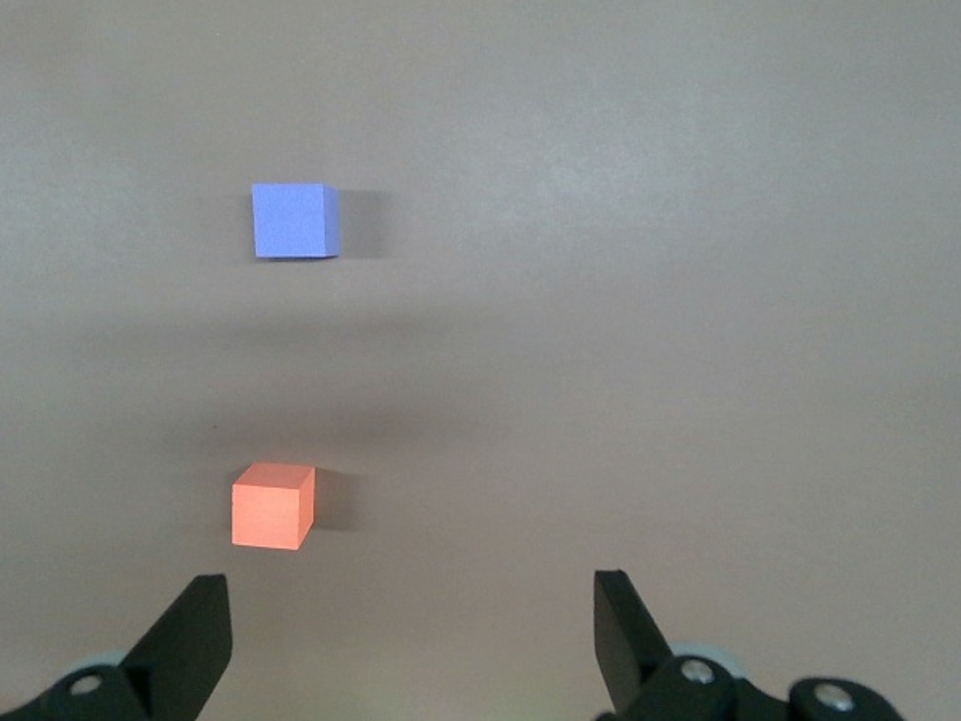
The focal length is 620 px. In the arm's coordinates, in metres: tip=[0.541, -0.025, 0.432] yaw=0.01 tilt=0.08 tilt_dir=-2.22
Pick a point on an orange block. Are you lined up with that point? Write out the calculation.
Orange block: pixel (274, 494)
Spot straight below the gripper: (459, 339)
Offset right in the picture ≈ -0.168 m
Offset up in the picture ≈ -0.133 m
Picture right, in the arm's axes = (cos(yaw), sin(yaw)) = (cos(0.01), sin(0.01)) = (1.000, 0.010)
Picture up, in the arm's axes = (-sin(yaw), cos(yaw)) = (-0.010, 1.000)
Move = offset right · picture right + offset up · picture up = -0.168 · (1.000, 0.010) + (-0.133) · (-0.010, 1.000) = (-0.167, -0.135) m
Goal = tip + move = (0.541, -0.025) + (-0.167, -0.135) = (0.374, -0.160) m
Length of the move = √((-0.167)² + (-0.135)²) = 0.215 m
Lined up (within 0.02 m)? 0.215 ≥ 0.02, so no
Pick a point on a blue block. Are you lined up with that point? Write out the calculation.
Blue block: pixel (295, 215)
Spot straight below the gripper: (459, 339)
Offset right in the picture ≈ -0.133 m
Offset up in the picture ≈ 0.114 m
Picture right, in the arm's axes = (cos(yaw), sin(yaw)) = (cos(0.01), sin(0.01)) = (1.000, 0.010)
Picture up, in the arm's axes = (-sin(yaw), cos(yaw)) = (-0.010, 1.000)
Move = offset right · picture right + offset up · picture up = -0.133 · (1.000, 0.010) + 0.114 · (-0.010, 1.000) = (-0.134, 0.113) m
Goal = tip + move = (0.541, -0.025) + (-0.134, 0.113) = (0.407, 0.088) m
Length of the move = √((-0.134)² + 0.113²) = 0.175 m
Lined up (within 0.02 m)? 0.175 ≥ 0.02, so no
